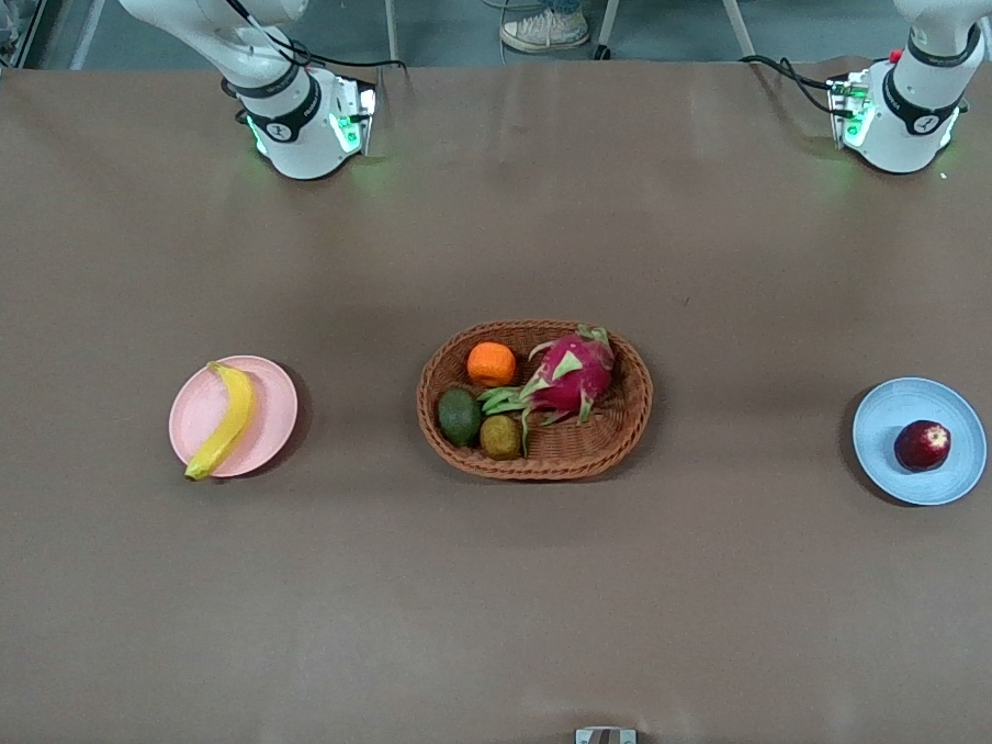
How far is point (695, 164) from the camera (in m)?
1.286
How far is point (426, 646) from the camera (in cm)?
101.2
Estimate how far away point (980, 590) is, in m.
1.026
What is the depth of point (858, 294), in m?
1.191
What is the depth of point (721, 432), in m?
1.115
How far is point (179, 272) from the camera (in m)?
1.228
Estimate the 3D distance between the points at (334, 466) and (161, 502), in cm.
25.9
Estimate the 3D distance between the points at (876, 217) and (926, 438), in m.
0.435
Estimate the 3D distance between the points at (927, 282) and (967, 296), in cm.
6.5
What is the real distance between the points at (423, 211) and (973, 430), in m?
0.968
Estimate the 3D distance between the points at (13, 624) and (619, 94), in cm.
127.6
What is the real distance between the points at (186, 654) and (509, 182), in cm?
89.2
